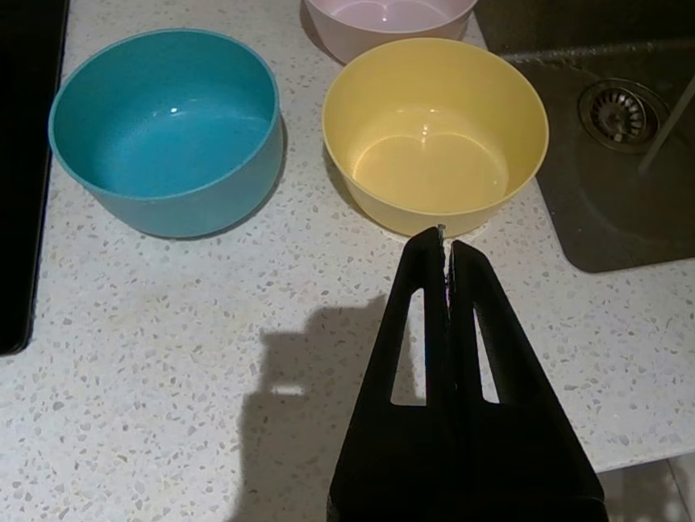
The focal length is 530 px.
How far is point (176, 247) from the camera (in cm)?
30.5
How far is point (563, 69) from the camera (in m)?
0.393
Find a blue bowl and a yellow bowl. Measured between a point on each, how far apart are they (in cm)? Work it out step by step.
Blue bowl: pixel (167, 127), depth ~ 32.9 cm
Yellow bowl: pixel (434, 135), depth ~ 34.0 cm
Gap in the image plane ~ 16.7 cm
Depth gap = 34.0 - 32.9 = 1.1 cm
Total distance = sqrt(gap in the image plane**2 + depth gap**2) = sqrt(16.7**2 + 1.1**2) = 16.7 cm
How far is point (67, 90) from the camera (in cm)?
27.5
